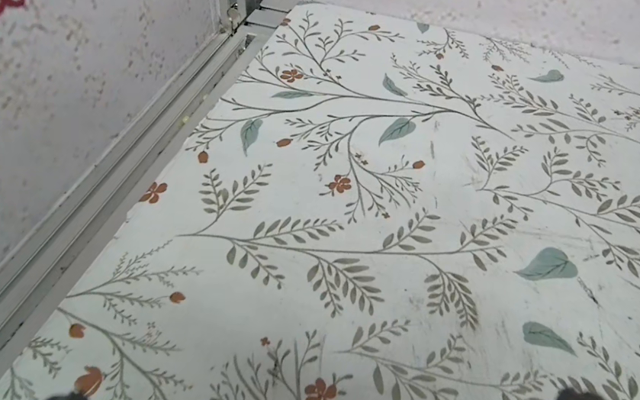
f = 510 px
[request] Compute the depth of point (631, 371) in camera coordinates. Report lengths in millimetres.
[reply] 226
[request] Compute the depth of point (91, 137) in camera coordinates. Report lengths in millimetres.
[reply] 354
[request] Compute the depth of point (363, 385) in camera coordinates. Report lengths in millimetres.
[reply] 221
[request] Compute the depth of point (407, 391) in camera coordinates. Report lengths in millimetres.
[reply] 219
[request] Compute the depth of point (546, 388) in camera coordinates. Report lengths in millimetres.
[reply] 222
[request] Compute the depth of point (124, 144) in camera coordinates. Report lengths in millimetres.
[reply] 368
